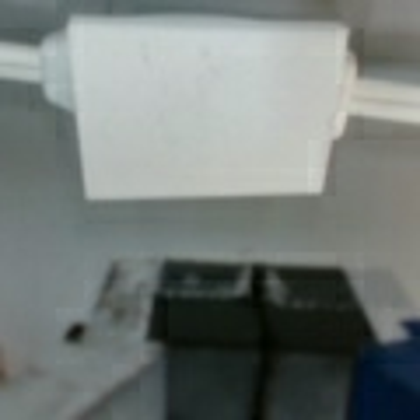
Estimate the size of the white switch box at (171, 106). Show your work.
Actual size ≈ 5.3 cm
Edge pixels: (61, 106), (344, 106)
Size in pixels = 344 - 61 = 283 px
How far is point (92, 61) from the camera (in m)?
0.083
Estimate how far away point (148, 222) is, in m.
0.132
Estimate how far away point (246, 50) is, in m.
0.085
